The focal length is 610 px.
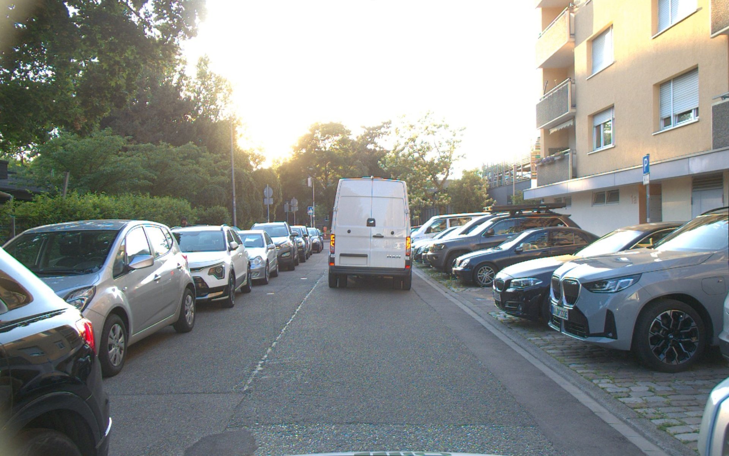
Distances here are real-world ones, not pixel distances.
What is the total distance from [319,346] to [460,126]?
57682 millimetres

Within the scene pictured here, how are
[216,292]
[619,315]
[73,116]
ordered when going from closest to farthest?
[619,315]
[216,292]
[73,116]

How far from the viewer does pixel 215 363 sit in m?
6.85

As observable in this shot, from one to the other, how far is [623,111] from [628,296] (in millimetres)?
15948

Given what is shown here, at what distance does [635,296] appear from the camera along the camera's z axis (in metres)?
6.29

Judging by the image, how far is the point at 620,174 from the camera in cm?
1939

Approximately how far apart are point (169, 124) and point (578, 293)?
48210 millimetres

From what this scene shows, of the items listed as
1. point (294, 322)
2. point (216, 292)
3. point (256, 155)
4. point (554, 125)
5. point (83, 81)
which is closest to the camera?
point (294, 322)

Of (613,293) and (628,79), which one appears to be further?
(628,79)

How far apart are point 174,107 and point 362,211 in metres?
38.0

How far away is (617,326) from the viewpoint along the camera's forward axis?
649cm

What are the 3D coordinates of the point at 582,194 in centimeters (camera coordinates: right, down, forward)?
(857, -115, 2478)

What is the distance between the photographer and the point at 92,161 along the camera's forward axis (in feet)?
89.0

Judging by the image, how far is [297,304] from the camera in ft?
39.3

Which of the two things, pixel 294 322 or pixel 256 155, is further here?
pixel 256 155

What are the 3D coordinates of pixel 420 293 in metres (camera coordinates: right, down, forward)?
(1.16, 1.54, 14.37)

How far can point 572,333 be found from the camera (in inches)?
282

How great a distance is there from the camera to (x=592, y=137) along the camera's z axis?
23697 millimetres

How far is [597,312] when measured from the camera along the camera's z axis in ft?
21.7

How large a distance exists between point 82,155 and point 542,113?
2025 centimetres

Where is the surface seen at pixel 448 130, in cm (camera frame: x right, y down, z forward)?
(799, -916, 6292)

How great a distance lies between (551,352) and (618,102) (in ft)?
51.7

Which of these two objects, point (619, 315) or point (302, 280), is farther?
point (302, 280)
